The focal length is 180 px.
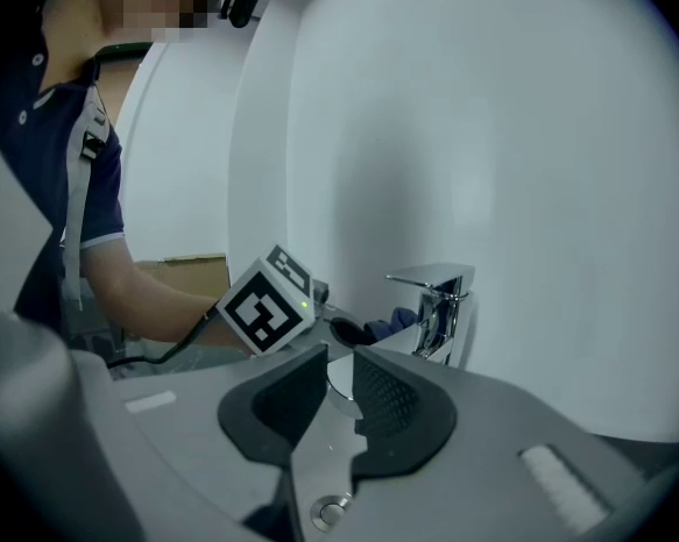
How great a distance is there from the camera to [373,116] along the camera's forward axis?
0.255 m

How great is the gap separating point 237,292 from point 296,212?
437mm

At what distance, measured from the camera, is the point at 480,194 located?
162 millimetres

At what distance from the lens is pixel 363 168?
11.55 inches

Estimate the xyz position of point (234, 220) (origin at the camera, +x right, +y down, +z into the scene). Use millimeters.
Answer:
(-318, -151, 474)

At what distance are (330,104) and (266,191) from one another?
0.322 meters

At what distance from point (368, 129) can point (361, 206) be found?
150 millimetres

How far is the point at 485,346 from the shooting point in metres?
0.174

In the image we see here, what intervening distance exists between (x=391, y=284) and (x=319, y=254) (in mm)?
218

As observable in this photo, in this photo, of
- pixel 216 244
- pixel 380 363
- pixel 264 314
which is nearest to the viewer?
pixel 380 363

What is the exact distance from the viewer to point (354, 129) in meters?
0.294

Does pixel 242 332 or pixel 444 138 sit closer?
pixel 242 332

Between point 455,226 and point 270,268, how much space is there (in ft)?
0.707

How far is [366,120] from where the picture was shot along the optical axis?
26.8 centimetres

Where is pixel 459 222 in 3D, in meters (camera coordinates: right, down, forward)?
(0.149, -0.058, 0.188)

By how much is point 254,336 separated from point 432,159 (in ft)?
0.960

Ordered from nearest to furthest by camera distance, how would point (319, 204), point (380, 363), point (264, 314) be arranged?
point (380, 363), point (264, 314), point (319, 204)

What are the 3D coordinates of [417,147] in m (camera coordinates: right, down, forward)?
(0.114, -0.180, 0.210)

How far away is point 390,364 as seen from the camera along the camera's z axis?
8.0 cm

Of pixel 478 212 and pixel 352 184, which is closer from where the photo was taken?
pixel 478 212

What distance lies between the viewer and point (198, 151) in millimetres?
560

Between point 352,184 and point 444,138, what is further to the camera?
point 352,184

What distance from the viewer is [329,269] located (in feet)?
1.374
